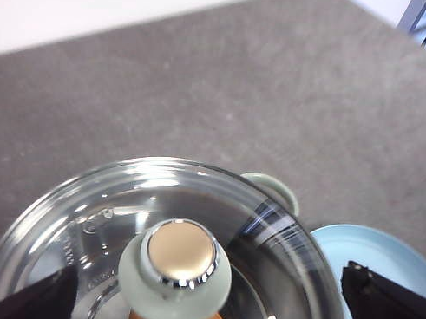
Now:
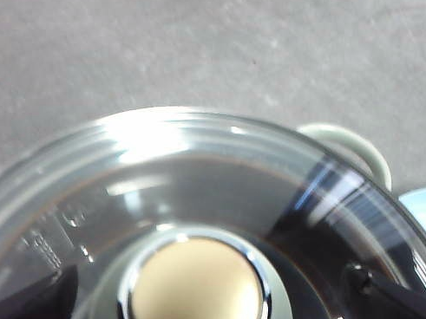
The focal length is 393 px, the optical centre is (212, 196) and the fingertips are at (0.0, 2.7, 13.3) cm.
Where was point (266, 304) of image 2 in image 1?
[216, 261]
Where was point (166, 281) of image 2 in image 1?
[167, 239]
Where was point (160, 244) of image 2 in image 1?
[164, 222]
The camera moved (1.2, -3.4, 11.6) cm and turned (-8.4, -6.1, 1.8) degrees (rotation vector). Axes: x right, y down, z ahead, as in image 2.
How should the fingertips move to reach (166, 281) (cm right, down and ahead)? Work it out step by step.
Match in image 1: (167, 239)
Lens distortion: small
Corrected for the turn = (167, 239) rotated by (8.4, 6.1, -1.8) degrees = (210, 182)
Parallax in y = 182 − 281 = -99 px
Pixels from centre = 182 − 196 = -14 px
Depth = (focal length × move down − pixels from centre × move ahead) / parallax = (393 × (-3.4) − (-14) × 11.6) / (-99) = (-1336.2 − (-162.4)) / (-99) = -1173.8 / (-99) = 11.9 cm
Right of the camera = (x − centre x) × depth / focal length = (166 − 212) × 11.9 / 393 = -1.4 cm
Down from the camera = (y − centre y) × depth / focal length = (281 − 196) × 11.9 / 393 = 2.6 cm
From the fingertips = (right, down, depth) − fingertips = (-1.4, 2.6, 11.9) − (0.0, 2.7, 13.3) = (-1.4, -0.1, -1.4) cm
Between the fingers? yes
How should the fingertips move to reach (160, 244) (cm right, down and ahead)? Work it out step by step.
Match in image 1: (164, 222)
Lens distortion: small
Corrected for the turn = (164, 222) rotated by (8.4, 6.1, -1.8) degrees = (206, 165)
Parallax in y = 165 − 244 = -79 px
Pixels from centre = 165 − 196 = -31 px
Depth = (focal length × move down − pixels from centre × move ahead) / parallax = (393 × (-3.4) − (-31) × 11.6) / (-79) = (-1336.2 − (-359.6)) / (-79) = -976.6 / (-79) = 12.4 cm
Right of the camera = (x − centre x) × depth / focal length = (160 − 212) × 12.4 / 393 = -1.6 cm
Down from the camera = (y − centre y) × depth / focal length = (244 − 196) × 12.4 / 393 = 1.5 cm
From the fingertips = (right, down, depth) − fingertips = (-1.6, 1.5, 12.4) − (0.0, 2.7, 13.3) = (-1.6, -1.2, -0.9) cm
Between the fingers? maybe
